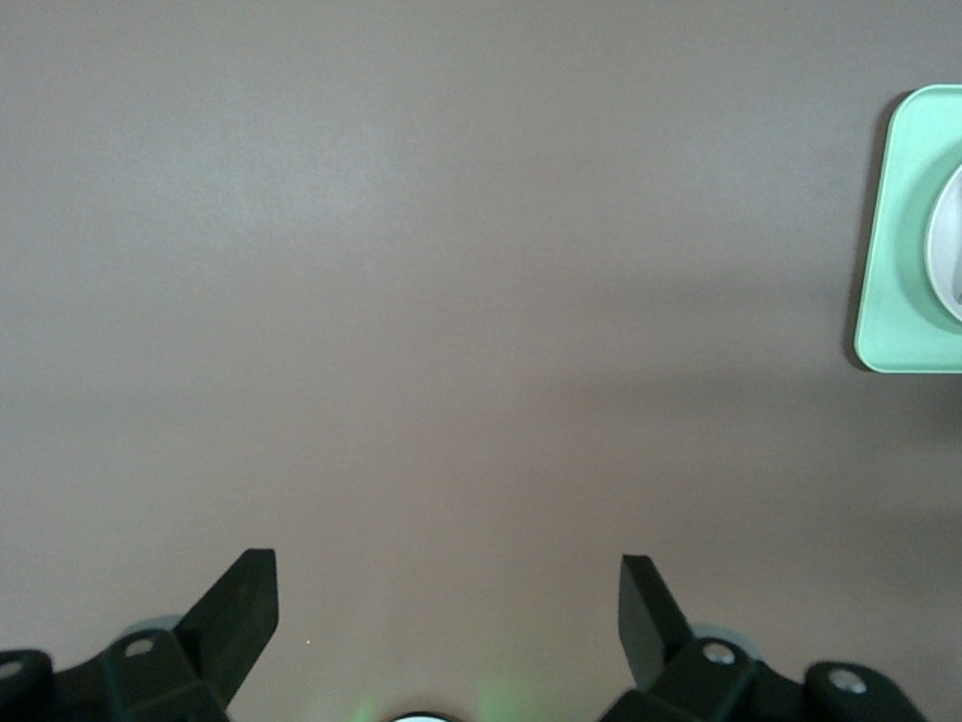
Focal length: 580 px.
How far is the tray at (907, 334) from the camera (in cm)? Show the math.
Physical span ~ 26.0 cm
Opposite edges: (907, 97), (907, 372)
Span in pixels = 372 - 97 = 275 px
Depth = focal length * physical span / span in pixels = 580 * 26.0 / 275 = 54.8 cm
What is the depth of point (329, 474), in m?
0.614
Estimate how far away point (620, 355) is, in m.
0.585
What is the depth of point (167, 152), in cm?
54.4
